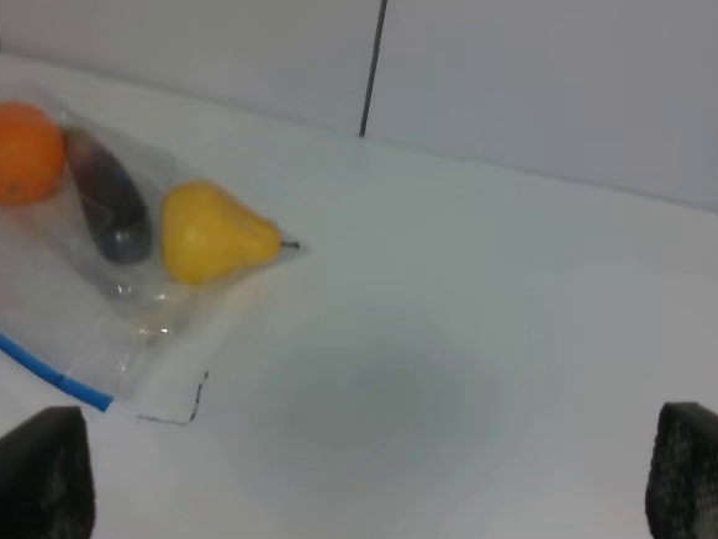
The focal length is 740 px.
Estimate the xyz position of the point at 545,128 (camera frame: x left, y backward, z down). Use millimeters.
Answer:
(-181, -727, -136)

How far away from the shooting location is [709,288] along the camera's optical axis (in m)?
0.651

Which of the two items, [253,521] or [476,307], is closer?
[253,521]

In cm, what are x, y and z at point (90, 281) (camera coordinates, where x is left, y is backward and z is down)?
(20.5, -56.7, 0.9)

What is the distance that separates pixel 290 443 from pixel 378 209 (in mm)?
270

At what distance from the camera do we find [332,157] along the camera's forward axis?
2.430 feet

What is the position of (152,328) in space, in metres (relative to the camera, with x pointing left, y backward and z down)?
(0.152, -0.544, 0.043)

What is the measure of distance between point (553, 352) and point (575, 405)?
50 millimetres

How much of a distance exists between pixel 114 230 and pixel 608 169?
471 millimetres

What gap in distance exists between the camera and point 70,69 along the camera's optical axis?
2.660ft

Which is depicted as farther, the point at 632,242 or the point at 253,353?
the point at 632,242

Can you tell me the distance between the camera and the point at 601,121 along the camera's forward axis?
71.0 cm

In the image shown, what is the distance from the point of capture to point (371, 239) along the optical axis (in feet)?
2.131

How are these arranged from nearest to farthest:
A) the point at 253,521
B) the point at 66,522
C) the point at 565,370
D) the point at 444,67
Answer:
the point at 66,522, the point at 253,521, the point at 565,370, the point at 444,67

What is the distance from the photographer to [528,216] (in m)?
0.701

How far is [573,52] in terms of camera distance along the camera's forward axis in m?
0.674

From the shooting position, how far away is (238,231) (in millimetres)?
559

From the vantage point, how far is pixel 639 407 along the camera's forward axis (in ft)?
1.770

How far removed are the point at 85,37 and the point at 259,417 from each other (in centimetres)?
49.3

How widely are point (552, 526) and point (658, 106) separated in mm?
412

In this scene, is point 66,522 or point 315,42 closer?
point 66,522

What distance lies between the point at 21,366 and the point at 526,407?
350 mm

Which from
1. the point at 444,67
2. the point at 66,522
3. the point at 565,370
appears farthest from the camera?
the point at 444,67
